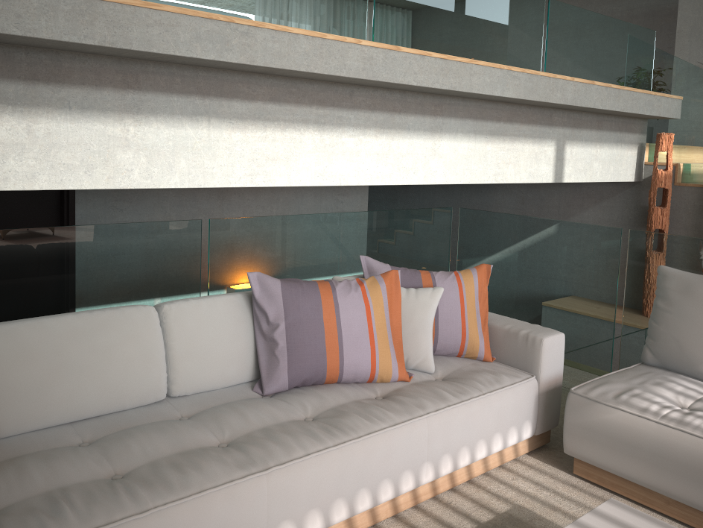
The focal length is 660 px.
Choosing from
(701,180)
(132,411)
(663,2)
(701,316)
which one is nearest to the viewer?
(132,411)

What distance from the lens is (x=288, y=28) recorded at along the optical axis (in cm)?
298

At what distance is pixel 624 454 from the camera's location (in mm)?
2772

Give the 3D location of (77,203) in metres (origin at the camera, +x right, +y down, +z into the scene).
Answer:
(-1.84, -0.41, 4.42)

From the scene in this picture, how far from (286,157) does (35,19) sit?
142 cm

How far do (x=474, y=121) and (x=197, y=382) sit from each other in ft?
8.58

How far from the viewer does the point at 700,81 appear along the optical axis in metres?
5.63

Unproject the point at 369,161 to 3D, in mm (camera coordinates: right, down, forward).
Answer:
(102, -600, 3821)

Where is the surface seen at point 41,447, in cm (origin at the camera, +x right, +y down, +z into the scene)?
(-104, 61, 228)

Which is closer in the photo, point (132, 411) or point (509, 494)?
point (132, 411)

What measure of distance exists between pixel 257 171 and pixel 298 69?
0.58 metres

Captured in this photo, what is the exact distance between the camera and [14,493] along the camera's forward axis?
77.8 inches

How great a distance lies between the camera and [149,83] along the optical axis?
9.53 ft

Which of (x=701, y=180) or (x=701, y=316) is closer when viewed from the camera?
(x=701, y=316)

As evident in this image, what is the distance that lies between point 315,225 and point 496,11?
1851 millimetres

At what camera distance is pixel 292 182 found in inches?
138

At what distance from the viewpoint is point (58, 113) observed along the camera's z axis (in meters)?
2.69

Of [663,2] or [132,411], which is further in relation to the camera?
[663,2]

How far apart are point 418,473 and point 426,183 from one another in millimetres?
2032

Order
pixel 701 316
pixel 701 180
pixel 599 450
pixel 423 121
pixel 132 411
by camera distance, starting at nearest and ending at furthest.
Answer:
pixel 132 411
pixel 599 450
pixel 701 316
pixel 423 121
pixel 701 180

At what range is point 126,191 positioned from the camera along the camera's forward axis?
4.62m

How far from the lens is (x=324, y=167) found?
3.62 m

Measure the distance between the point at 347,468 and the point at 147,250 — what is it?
180 centimetres
